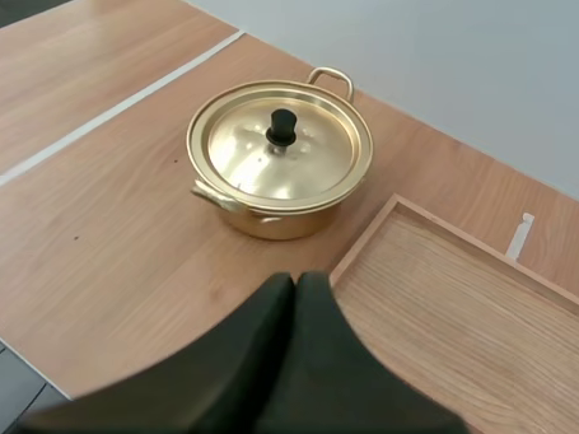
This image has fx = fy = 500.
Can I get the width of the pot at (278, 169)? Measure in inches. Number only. 6.4
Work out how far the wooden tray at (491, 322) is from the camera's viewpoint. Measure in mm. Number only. 430
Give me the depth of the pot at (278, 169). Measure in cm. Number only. 42.7
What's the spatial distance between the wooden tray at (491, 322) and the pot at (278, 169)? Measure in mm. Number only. 229
